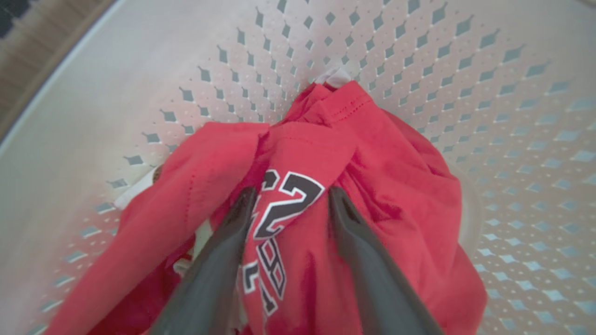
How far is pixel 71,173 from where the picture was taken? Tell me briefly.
Estimated at 9.8 cm.
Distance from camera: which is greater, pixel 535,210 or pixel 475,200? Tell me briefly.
Pixel 475,200 is further away.
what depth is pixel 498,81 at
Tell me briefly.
It's roughly 10.0 cm from the lens.
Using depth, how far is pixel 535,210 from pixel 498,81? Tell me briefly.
Close to 8.0 cm.
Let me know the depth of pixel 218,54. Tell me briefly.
It's roughly 12.0 cm from the lens.
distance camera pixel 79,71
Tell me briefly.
Somewhere near 7.9 cm.
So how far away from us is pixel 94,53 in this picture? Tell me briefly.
Its depth is about 7.9 cm.
